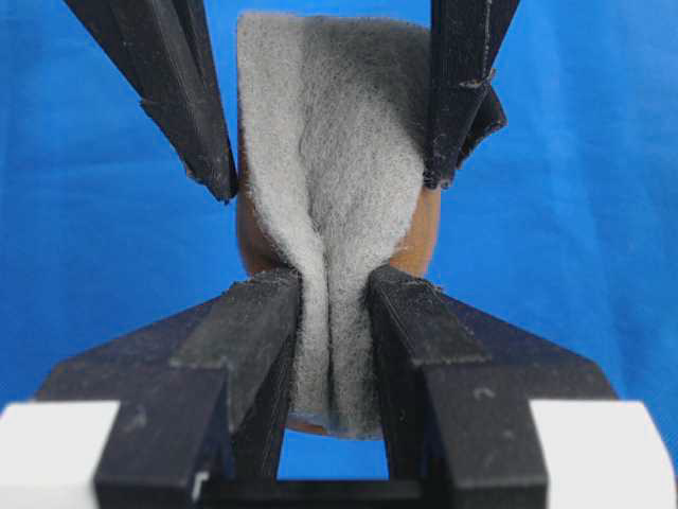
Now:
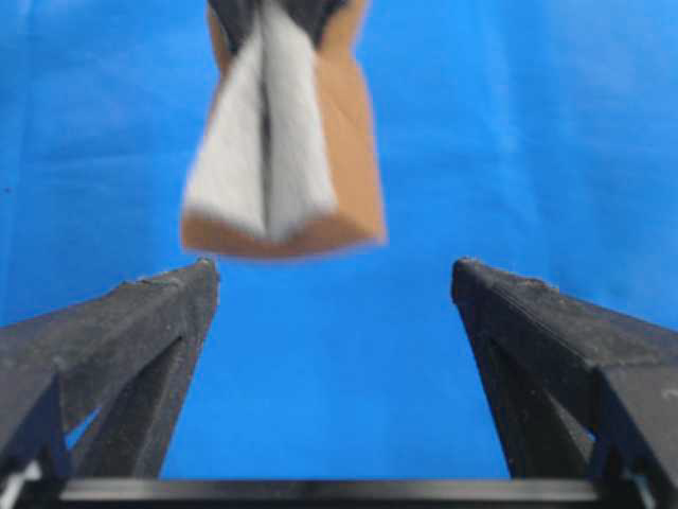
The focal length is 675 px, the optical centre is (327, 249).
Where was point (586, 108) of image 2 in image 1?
[655, 109]
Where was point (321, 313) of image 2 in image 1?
hidden
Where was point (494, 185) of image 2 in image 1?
[547, 200]
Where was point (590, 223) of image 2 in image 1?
[658, 247]
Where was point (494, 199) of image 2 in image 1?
[547, 218]
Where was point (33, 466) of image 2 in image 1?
on the gripper
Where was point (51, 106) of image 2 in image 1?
[37, 102]
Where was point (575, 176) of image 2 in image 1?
[642, 191]
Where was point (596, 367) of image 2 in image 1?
on the gripper
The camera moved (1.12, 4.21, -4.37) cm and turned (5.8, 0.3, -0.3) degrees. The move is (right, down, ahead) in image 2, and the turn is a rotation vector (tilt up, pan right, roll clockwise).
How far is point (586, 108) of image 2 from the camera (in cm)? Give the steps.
Match in image 1: (655, 109)
Lens distortion: small
Corrected for the turn = (655, 109) rotated by (-5.8, -0.3, 0.3) degrees = (646, 181)
Disparity in y = 181 - 108 = 73 px
Pixels from centre = 181 - 249 = -68 px
Depth = (focal length * move down - pixels from centre * move ahead) / disparity = (675 * 4.21 - (-68) * (-4.37)) / 73 = (2841.75 - 297.16) / 73 = 2544.59 / 73 = 34.9 cm
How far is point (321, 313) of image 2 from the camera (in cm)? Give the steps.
Match in image 1: hidden, so can't triangulate
Estimated depth ~ 33.3 cm
